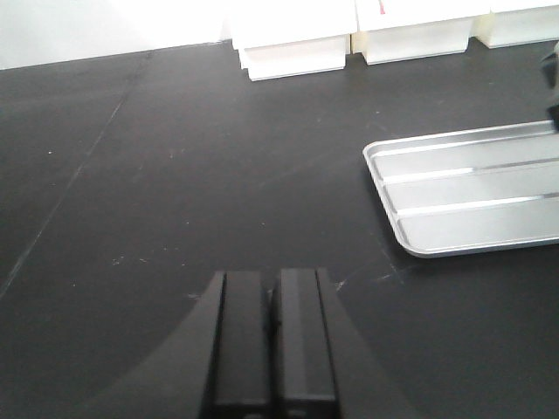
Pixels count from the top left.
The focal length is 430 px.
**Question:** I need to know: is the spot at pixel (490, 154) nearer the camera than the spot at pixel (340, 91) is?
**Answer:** Yes.

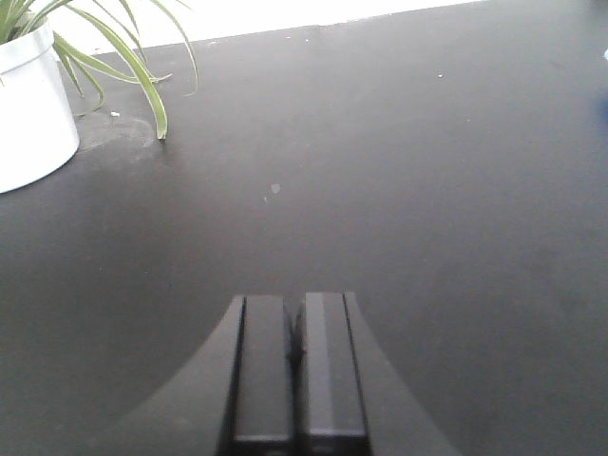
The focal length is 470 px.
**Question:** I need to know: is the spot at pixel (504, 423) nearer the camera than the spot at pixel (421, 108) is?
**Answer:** Yes.

